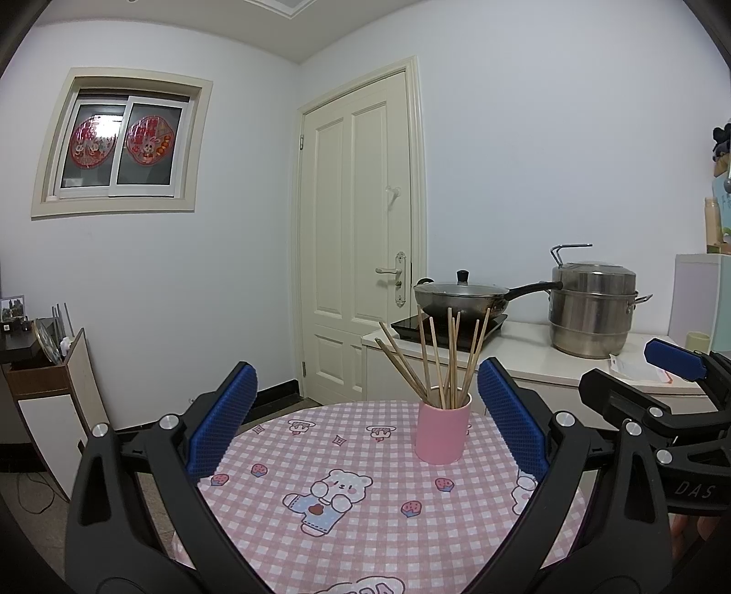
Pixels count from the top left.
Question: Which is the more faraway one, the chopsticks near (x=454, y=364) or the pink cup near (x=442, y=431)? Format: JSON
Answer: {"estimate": "chopsticks"}

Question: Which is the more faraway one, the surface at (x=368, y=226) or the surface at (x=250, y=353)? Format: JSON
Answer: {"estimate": "surface at (x=250, y=353)"}

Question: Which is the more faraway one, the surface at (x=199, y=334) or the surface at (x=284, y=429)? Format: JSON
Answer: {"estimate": "surface at (x=199, y=334)"}

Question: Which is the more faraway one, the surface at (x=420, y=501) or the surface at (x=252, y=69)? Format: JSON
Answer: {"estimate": "surface at (x=252, y=69)"}

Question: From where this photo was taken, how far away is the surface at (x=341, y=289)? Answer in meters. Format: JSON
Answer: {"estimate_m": 1.56}

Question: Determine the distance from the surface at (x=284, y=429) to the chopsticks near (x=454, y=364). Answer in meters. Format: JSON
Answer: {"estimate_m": 0.33}

